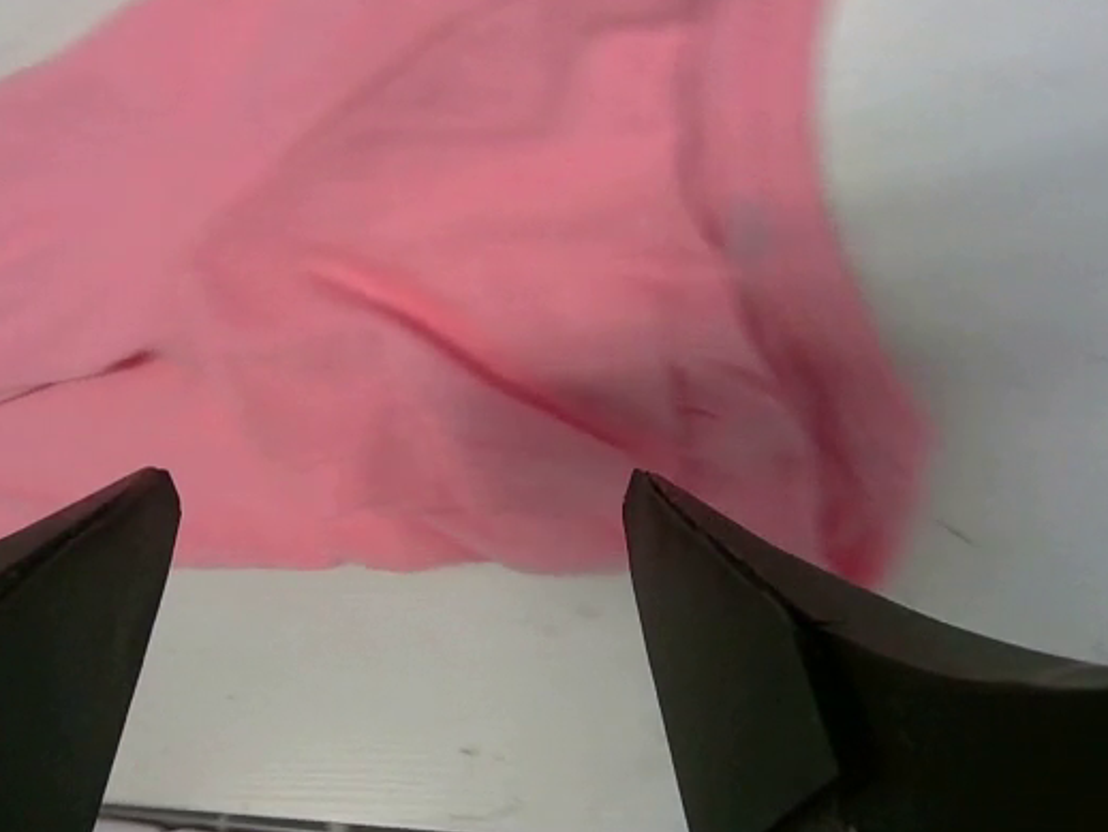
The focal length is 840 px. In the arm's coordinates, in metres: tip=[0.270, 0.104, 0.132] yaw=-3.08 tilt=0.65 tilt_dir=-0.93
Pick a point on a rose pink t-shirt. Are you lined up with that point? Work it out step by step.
Rose pink t-shirt: at (456, 234)
Spot straight below the gripper: (569, 324)
Error right in the image ~ -0.036 m
Error up in the image ~ 0.024 m
Image right, in the arm's axes = (cos(yaw), sin(yaw)) = (cos(-3.08), sin(-3.08)) = (-0.998, -0.062)
Image up, in the arm's axes = (-sin(yaw), cos(yaw)) = (0.062, -0.998)
Move = error right * image right + error up * image up = -0.036 * (-0.998, -0.062) + 0.024 * (0.062, -0.998) = (0.037, -0.022) m
New position = tip + move = (0.270, 0.104) + (0.037, -0.022) = (0.307, 0.082) m
Length of the move = sqrt(0.037**2 + (-0.022)**2) = 0.043 m
Lined up (within 0.02 m)? 0.043 >= 0.02, so no
